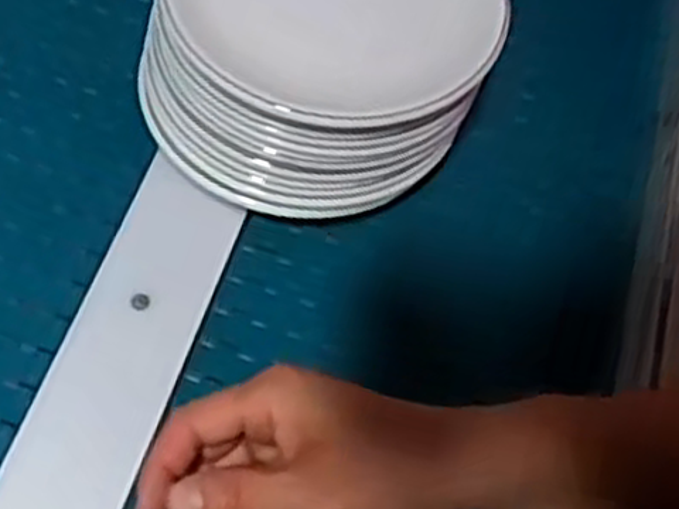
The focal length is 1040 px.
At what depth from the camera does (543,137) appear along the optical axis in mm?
600

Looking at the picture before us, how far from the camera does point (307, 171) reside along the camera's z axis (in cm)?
50.0

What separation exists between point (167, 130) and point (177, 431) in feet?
0.593

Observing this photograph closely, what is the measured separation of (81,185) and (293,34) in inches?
5.52

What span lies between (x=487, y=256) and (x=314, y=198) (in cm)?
10.1

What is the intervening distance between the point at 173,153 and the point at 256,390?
0.589ft

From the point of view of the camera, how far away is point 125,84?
57.6 cm

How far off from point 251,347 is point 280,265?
4.8 cm

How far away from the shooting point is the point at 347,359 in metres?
0.513

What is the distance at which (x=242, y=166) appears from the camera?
1.659ft

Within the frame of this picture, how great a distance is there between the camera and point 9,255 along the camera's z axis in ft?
1.651

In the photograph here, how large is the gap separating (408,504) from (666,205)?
0.232 metres

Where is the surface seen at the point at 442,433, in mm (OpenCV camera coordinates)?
(35, 63, 389)

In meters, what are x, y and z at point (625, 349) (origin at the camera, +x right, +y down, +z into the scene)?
(0.131, 0.043, 0.522)

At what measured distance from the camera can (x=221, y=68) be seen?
1.527 feet

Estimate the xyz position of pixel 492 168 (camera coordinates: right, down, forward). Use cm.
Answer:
(8.0, -4.7, 58.1)

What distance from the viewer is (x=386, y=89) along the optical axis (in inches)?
18.81

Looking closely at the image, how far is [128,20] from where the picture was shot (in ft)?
1.962
